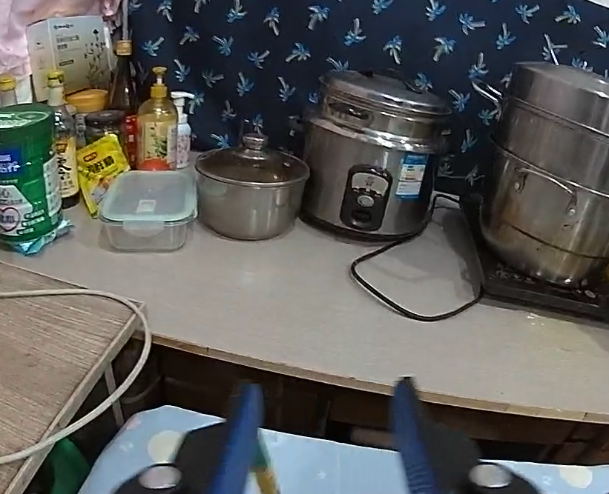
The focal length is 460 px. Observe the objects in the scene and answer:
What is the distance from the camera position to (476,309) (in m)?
0.644

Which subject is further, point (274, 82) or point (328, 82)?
point (274, 82)

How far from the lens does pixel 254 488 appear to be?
0.389 m

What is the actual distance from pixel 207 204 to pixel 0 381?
1.422ft

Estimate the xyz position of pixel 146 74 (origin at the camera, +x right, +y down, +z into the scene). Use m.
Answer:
(-0.376, -0.412, 0.985)

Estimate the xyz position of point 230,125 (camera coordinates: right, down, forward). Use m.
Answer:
(-0.182, -0.298, 1.082)

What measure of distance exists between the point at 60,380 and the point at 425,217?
2.146 ft

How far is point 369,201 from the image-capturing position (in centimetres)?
71.9

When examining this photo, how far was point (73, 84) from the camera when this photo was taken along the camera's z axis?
823 mm

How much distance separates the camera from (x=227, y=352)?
1.659 feet

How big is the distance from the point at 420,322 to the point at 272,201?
0.964 feet

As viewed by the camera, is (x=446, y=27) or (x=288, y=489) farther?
(x=446, y=27)

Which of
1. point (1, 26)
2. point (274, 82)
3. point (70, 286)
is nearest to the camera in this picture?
point (70, 286)

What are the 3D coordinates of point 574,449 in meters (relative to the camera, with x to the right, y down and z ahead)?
(0.496, 0.369, 0.672)

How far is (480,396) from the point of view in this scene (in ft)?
1.582

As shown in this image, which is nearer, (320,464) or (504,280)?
(320,464)

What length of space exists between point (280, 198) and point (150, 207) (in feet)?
0.659

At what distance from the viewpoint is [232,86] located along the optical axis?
100.4cm

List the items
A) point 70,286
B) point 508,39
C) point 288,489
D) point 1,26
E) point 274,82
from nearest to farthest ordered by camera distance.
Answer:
point 288,489 < point 70,286 < point 1,26 < point 508,39 < point 274,82

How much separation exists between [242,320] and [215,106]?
662 millimetres

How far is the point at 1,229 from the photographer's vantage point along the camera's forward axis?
586mm

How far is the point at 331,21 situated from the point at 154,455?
84.2 centimetres

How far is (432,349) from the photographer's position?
0.551 metres
